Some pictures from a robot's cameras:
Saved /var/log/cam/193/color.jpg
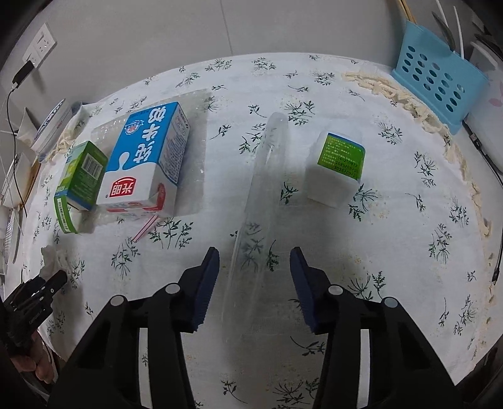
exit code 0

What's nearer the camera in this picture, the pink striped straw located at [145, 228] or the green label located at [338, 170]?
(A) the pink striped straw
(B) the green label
(B)
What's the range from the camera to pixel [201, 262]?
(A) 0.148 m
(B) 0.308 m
(A)
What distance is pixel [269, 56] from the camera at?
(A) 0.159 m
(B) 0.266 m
(B)
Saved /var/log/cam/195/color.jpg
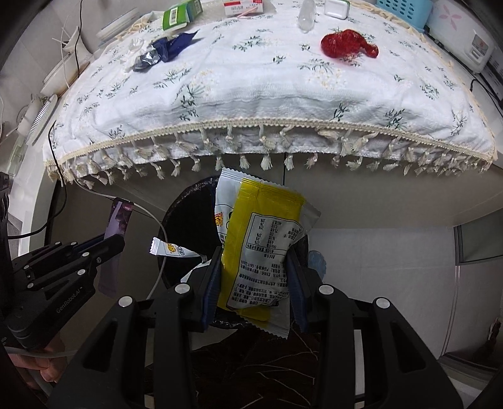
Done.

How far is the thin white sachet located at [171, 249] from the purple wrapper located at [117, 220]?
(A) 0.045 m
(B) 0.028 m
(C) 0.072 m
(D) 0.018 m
(C)
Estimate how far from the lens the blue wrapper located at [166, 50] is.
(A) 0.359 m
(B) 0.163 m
(B)
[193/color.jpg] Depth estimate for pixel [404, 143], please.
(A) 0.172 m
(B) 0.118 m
(A)
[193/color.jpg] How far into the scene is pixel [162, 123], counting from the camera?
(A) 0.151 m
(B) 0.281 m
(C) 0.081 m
(A)
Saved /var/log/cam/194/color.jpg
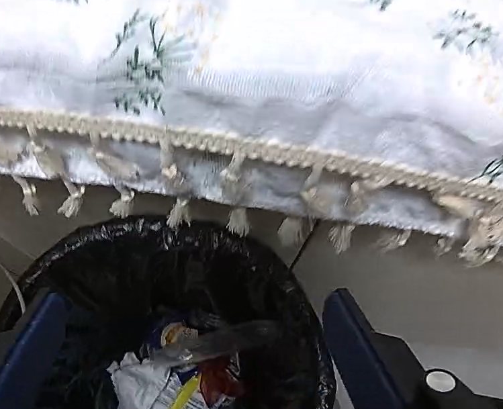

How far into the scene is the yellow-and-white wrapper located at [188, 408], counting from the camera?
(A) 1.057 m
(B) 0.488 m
(B)
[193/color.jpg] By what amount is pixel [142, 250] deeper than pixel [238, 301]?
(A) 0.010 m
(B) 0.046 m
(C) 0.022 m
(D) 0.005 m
(C)
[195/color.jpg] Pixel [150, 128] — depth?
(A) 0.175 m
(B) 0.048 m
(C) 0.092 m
(A)
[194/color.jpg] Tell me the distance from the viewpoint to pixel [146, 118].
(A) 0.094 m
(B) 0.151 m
(B)
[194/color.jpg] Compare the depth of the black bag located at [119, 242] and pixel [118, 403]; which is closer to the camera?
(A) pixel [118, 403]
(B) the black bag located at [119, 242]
(B)
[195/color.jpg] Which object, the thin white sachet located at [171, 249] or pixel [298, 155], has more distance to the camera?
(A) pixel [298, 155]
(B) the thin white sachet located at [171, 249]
(A)
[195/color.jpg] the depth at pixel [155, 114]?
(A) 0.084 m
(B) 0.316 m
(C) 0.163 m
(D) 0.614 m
(C)
